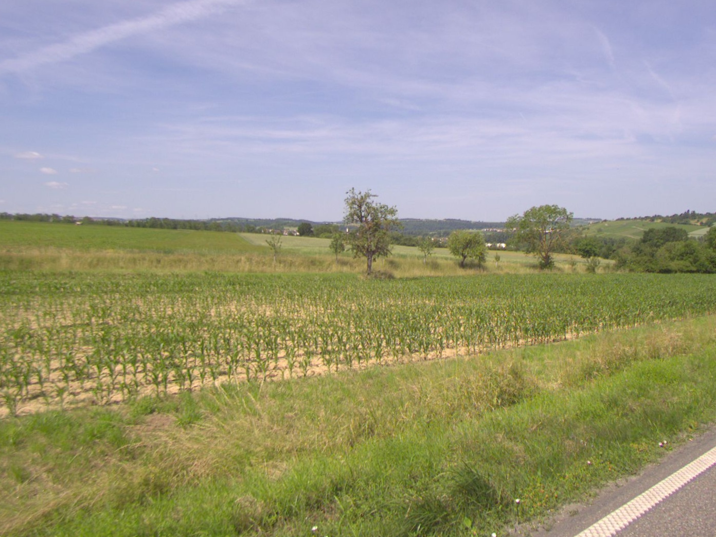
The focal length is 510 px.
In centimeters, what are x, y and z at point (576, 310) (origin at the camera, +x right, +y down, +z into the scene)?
(852, 157, 1952)

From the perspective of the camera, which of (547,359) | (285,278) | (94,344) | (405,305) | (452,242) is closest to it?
(94,344)

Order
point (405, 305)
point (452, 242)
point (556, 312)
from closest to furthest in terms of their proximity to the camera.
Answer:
point (556, 312), point (405, 305), point (452, 242)

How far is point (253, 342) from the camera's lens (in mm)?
10647

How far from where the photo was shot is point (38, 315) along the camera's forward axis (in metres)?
12.8

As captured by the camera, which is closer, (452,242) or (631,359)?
(631,359)

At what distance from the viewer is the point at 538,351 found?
1154 cm

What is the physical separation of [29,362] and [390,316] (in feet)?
31.6

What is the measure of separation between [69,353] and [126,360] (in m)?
1.17

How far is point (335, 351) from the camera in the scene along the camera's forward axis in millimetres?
11216

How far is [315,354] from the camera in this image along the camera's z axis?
10.9 m

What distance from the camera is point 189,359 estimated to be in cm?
992

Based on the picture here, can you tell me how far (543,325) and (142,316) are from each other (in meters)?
10.8

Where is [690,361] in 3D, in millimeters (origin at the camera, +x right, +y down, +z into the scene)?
(5586, 1508, 8349)

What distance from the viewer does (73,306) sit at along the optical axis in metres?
16.1

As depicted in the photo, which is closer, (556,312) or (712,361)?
(712,361)

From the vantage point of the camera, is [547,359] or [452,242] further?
[452,242]

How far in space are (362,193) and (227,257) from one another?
585 inches

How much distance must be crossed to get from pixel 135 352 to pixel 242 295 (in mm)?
11395

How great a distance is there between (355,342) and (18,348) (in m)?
6.27

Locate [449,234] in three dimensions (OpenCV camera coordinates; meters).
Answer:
(13.29, -4.71, 73.24)

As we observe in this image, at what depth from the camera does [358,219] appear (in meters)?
38.5

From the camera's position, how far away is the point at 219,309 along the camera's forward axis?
1750 centimetres
